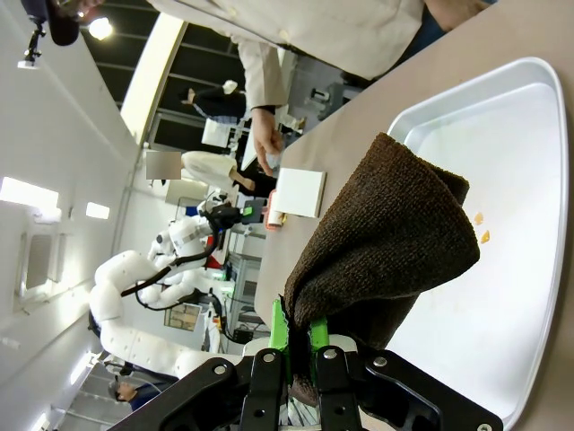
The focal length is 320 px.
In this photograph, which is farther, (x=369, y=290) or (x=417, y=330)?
(x=417, y=330)

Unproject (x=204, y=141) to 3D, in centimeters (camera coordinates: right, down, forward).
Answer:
(-133.7, -128.1, 507.7)

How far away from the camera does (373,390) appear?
95 mm

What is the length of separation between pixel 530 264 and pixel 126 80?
20.344 ft

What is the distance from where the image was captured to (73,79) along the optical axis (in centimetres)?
236.1

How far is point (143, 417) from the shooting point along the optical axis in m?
0.073

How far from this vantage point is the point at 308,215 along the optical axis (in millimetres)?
746

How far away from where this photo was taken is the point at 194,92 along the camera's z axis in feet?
13.171

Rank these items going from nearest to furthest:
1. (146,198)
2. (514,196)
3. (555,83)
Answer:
(555,83)
(514,196)
(146,198)

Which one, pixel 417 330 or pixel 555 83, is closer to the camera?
pixel 555 83

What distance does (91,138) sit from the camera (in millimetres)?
3232

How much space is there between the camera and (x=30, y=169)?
2.009 metres

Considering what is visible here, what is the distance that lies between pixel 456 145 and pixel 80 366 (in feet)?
15.825

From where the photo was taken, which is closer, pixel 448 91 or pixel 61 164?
pixel 448 91

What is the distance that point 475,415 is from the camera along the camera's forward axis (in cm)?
6.7

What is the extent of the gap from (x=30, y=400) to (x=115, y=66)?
5294 millimetres

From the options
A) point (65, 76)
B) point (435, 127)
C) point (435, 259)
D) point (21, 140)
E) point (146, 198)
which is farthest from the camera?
point (146, 198)

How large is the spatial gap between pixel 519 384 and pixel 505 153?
22.0 cm

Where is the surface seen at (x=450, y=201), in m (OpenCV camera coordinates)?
(0.057, -0.007, 0.105)

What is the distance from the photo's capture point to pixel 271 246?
1.098 metres

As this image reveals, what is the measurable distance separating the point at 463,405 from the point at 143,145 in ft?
20.462

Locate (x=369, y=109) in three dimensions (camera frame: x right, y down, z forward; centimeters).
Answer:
(16.0, -21.6, 59.6)

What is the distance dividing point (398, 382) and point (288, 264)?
0.803 meters
